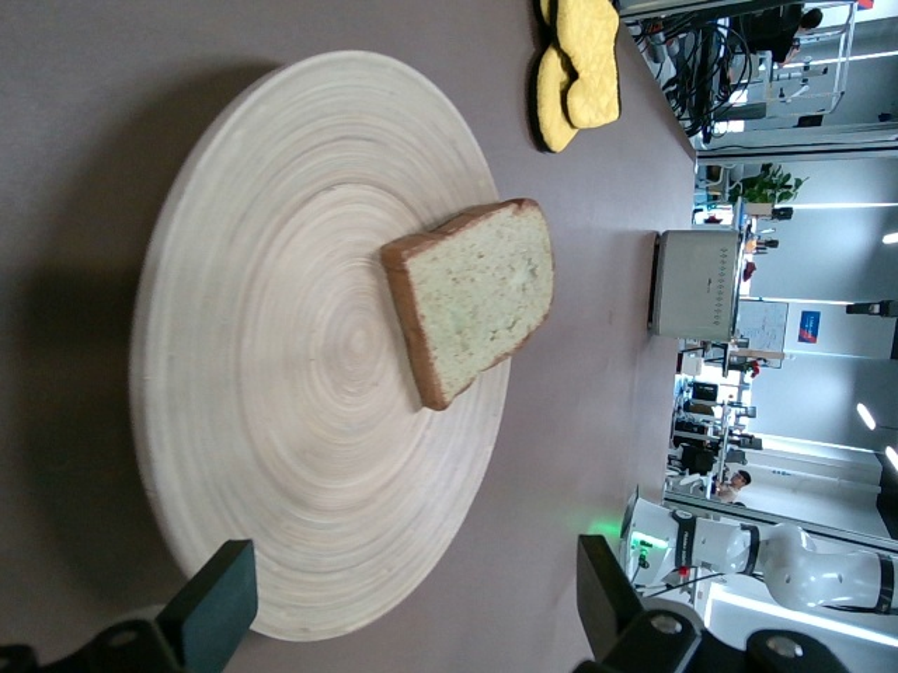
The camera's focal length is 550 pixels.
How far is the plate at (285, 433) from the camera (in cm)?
25.7
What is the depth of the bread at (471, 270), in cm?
39.6
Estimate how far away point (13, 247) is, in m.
0.172
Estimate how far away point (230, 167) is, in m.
0.198
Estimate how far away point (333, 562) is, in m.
0.289
